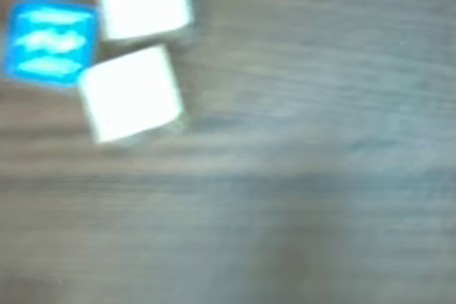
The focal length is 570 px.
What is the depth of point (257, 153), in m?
0.25
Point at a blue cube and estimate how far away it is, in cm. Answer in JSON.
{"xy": [53, 25], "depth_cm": 22.3}
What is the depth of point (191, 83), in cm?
25.3
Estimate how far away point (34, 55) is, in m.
0.23
